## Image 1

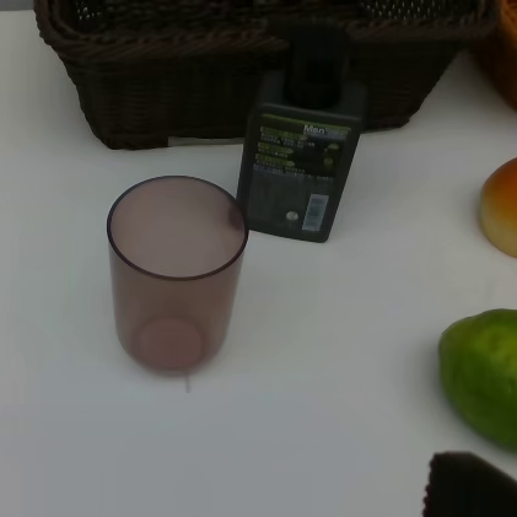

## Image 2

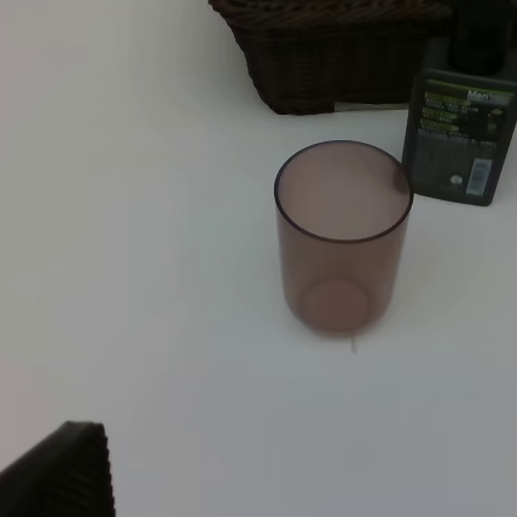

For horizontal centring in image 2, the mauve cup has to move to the left.
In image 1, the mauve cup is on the left.
